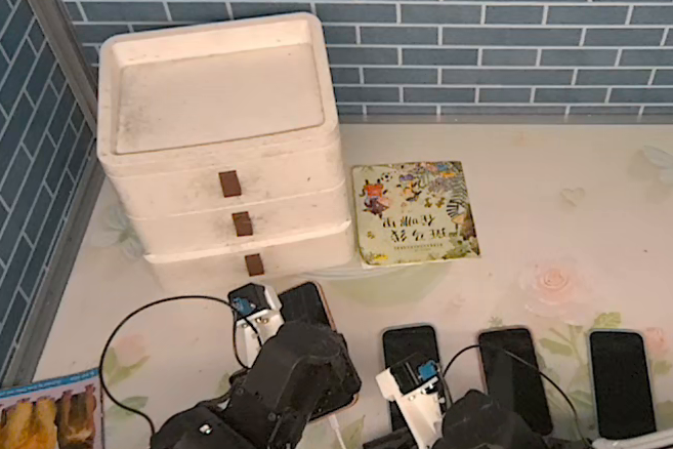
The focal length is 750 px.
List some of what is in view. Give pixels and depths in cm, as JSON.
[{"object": "green picture book", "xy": [415, 211], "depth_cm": 111.4}]
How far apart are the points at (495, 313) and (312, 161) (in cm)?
32.4
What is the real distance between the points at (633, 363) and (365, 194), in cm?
44.6
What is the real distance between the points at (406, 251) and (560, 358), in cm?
25.7
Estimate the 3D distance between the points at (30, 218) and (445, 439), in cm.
71.7
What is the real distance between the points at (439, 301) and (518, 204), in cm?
20.8
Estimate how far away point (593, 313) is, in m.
1.010
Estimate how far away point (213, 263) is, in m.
0.979
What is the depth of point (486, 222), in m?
1.105
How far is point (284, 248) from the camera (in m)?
0.990
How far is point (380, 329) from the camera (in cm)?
98.5
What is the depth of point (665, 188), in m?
1.157
